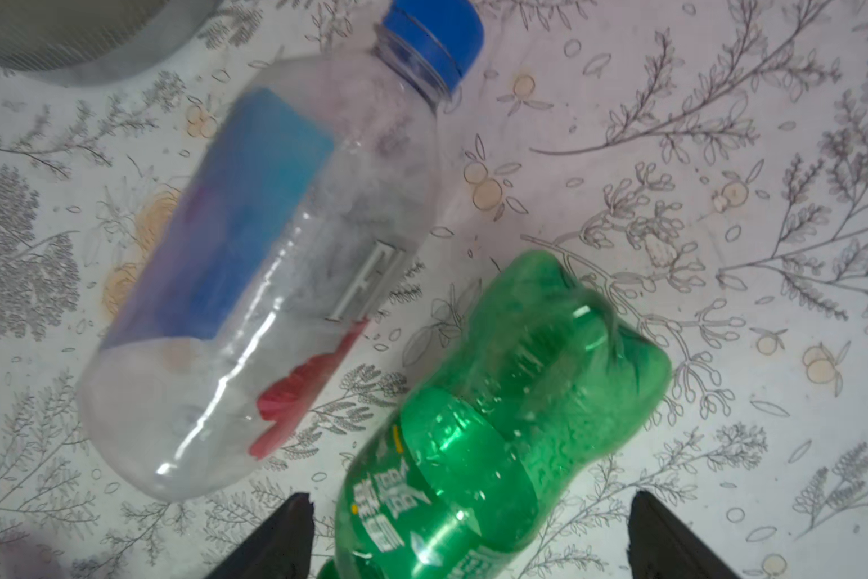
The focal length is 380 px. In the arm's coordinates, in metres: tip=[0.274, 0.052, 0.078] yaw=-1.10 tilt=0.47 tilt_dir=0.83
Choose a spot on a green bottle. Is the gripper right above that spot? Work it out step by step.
Green bottle: pixel (494, 439)
Going straight down, the gripper lands at: (477, 507)
Gap right in the picture ≈ 0.004 m
Gap up in the picture ≈ 0.016 m
Picture right, in the arm's axes = (cos(yaw), sin(yaw)) = (cos(-1.10), sin(-1.10)) = (0.454, -0.891)
Picture up, in the arm's axes = (-sin(yaw), cos(yaw)) = (0.891, 0.454)
Move = gap right · picture right + gap up · picture up = 0.004 · (0.454, -0.891) + 0.016 · (0.891, 0.454) = (0.016, 0.004) m
Target = tip + move = (0.274, 0.052) + (0.016, 0.004) = (0.290, 0.056) m
Distance to move = √(0.016² + 0.004²) = 0.016 m
Lined up (within 0.02 m)? 0.016 < 0.02, so yes
